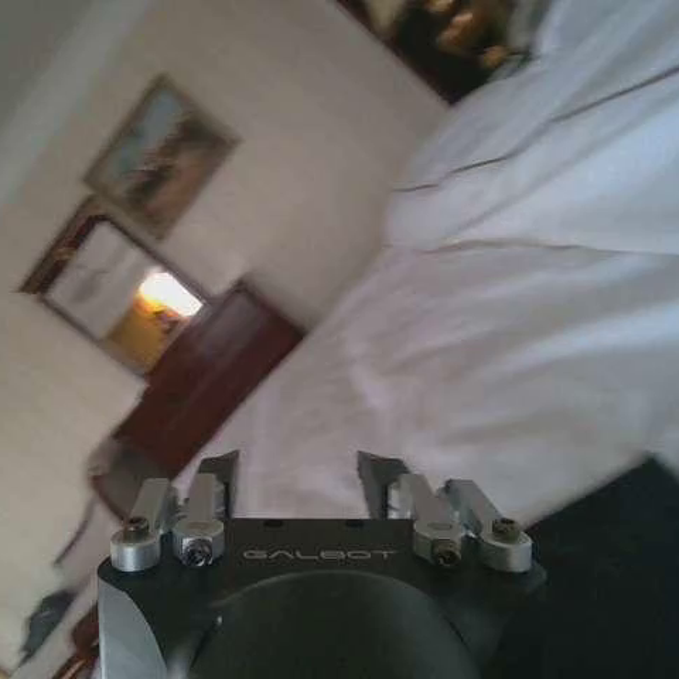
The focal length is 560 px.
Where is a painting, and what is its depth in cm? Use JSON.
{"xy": [159, 161], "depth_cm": 338.8}
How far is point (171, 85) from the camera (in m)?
3.320
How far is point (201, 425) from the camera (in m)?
3.184
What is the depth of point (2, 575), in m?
3.823
